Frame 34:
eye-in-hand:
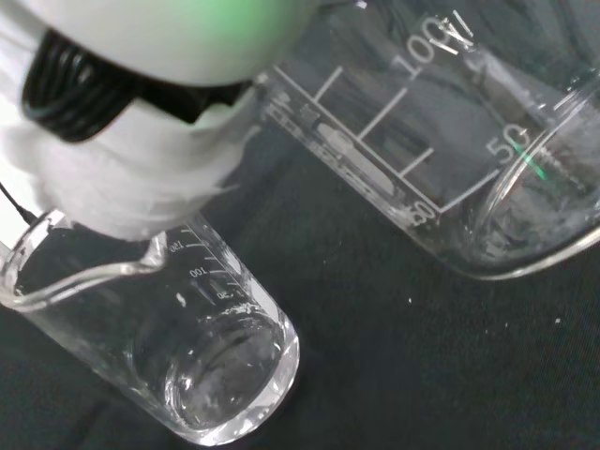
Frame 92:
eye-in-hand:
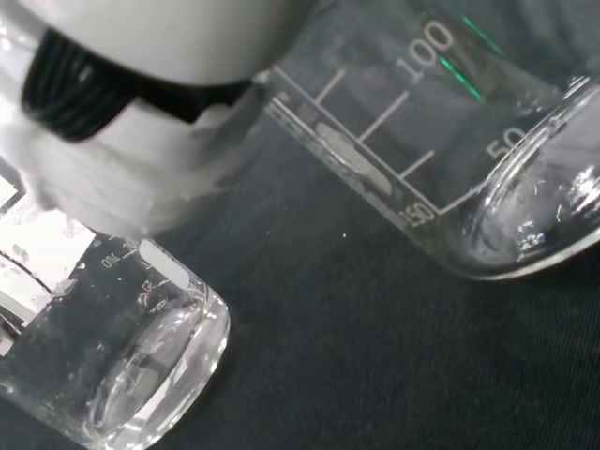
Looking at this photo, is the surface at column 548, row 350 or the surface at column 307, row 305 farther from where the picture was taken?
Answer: the surface at column 307, row 305
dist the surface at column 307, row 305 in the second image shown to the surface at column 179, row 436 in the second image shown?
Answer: 5.4cm
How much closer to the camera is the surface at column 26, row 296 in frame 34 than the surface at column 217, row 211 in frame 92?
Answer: 13.8cm
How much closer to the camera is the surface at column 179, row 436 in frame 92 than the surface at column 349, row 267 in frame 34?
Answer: 9.2cm
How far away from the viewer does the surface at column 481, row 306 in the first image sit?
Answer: 21.4cm
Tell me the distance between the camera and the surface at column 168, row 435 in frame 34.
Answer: 24.2cm
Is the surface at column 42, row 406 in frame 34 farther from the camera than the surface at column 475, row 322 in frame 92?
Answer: yes
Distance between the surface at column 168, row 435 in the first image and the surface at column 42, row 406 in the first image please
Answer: 9.9cm
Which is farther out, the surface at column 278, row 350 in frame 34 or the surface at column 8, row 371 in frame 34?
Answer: the surface at column 8, row 371 in frame 34
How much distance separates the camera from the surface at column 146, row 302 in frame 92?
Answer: 18.0cm
